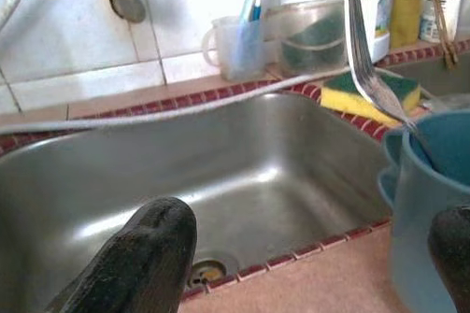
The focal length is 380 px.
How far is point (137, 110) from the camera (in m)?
0.481
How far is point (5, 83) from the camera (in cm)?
47.3
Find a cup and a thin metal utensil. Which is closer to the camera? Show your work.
Cup: pixel (239, 38), depth ≈ 51.1 cm
Thin metal utensil: pixel (370, 85), depth ≈ 17.1 cm
Comparison: 17.1 < 51.1
Closer to the camera: thin metal utensil
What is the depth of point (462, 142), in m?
0.198
